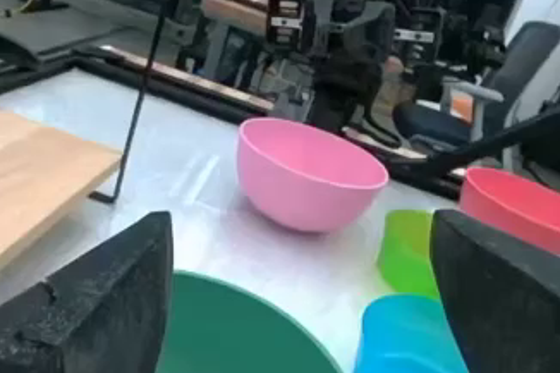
left/right + up/down from the tool axis to the dark green bowl at 248,358
Give it in centimetres. left 1.3 cm, down 15.1 cm
Tool tip moves 25 cm along its heading. Still short of the dark green bowl at 248,358 afterwards? no
